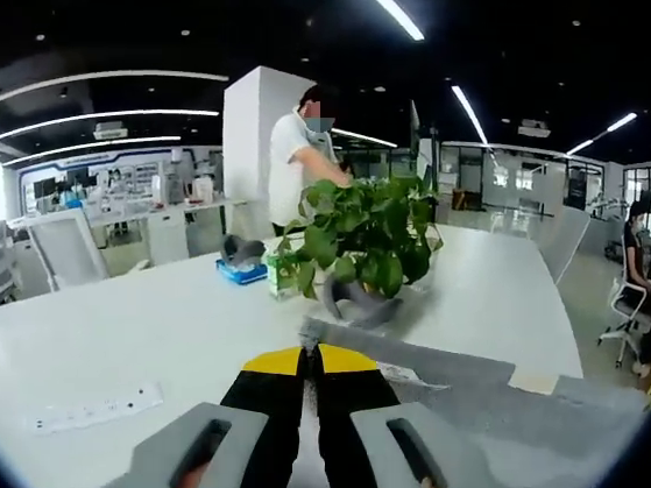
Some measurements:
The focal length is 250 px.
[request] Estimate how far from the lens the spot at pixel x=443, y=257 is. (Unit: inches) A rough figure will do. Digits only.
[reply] 35
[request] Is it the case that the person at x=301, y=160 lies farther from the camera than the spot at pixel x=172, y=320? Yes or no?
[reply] Yes
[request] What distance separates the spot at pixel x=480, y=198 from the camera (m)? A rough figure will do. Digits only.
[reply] 5.45
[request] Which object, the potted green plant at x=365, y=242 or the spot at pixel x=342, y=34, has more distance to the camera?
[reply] spot at pixel x=342, y=34
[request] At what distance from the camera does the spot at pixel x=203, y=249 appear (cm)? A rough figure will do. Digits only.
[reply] 343
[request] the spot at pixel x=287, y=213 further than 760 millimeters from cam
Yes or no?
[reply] Yes
